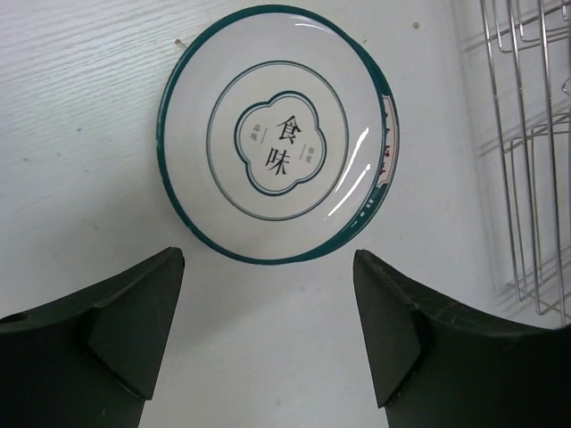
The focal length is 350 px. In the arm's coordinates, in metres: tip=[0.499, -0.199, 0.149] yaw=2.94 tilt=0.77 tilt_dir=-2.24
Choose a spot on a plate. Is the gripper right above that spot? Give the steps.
Plate: at (278, 124)
Where the gripper would land: (208, 209)
Offset right in the image: about 0.059 m
Offset up in the image: about 0.061 m
Image right, in the arm's axes = (cos(yaw), sin(yaw)) = (cos(2.94), sin(2.94)) = (-0.980, 0.200)
Image up, in the arm's axes = (-sin(yaw), cos(yaw)) = (-0.200, -0.980)
Move = offset right * image right + offset up * image up = 0.059 * (-0.980, 0.200) + 0.061 * (-0.200, -0.980) = (-0.070, -0.048) m
Goal = tip + move = (0.499, -0.199) + (-0.070, -0.048) = (0.429, -0.247) m
Distance to move = sqrt((-0.070)^2 + (-0.048)^2) = 0.085 m
Lined up (within 0.02 m)? 0.085 >= 0.02, so no
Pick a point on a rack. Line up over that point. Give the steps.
Rack: at (522, 30)
Where the gripper would land: (208, 209)
Offset right in the image: about 0.330 m
Offset up in the image: about 0.159 m
Image right, in the arm's axes = (cos(yaw), sin(yaw)) = (cos(2.94), sin(2.94)) = (-0.980, 0.200)
Image up, in the arm's axes = (-sin(yaw), cos(yaw)) = (-0.200, -0.980)
Move = offset right * image right + offset up * image up = 0.330 * (-0.980, 0.200) + 0.159 * (-0.200, -0.980) = (-0.355, -0.090) m
Goal = tip + move = (0.499, -0.199) + (-0.355, -0.090) = (0.144, -0.289) m
Distance to move = sqrt((-0.355)^2 + (-0.090)^2) = 0.366 m
Lined up before the move (within 0.02 m)? 0.366 >= 0.02, so no
